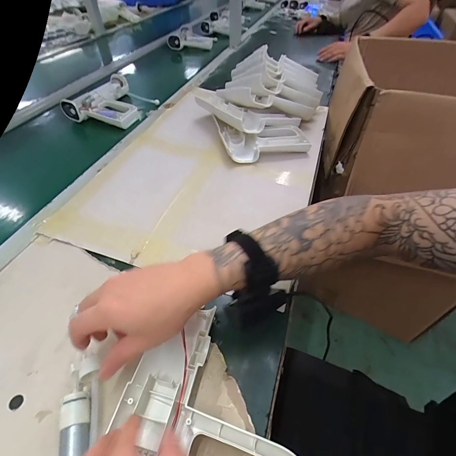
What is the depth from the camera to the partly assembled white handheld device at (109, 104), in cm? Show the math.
Edges: (59, 104), (159, 101)
Actual size parallel to the image plane ≈ 28.0 cm
Size in pixels = √((159 − 59)² + (104 − 101)²) = 100 px
Focal length ≈ 270 px
Depth = focal length × actual size ÷ size in pixels = 270 × 28.0 ÷ 100 = 75.6 cm
